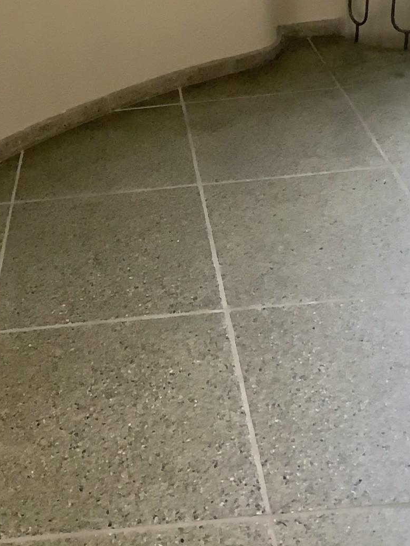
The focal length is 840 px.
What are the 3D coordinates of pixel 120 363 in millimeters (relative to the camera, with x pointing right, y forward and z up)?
(-222, 2209, -235)

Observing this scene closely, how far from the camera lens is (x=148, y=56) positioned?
3.56 m

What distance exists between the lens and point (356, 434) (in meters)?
1.97

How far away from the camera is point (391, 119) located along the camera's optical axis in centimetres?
332

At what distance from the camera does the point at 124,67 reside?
3.52m

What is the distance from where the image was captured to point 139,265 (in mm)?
2575

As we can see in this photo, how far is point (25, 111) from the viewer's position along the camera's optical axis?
325 cm

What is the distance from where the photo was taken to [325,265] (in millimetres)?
2524

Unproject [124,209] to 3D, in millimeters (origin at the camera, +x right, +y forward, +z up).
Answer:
(-276, 2847, 216)

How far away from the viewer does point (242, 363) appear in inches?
86.2

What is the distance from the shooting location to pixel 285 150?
124 inches

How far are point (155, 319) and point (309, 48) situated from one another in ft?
7.18

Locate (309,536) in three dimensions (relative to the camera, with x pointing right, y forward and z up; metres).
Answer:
(0.21, 1.76, -0.52)
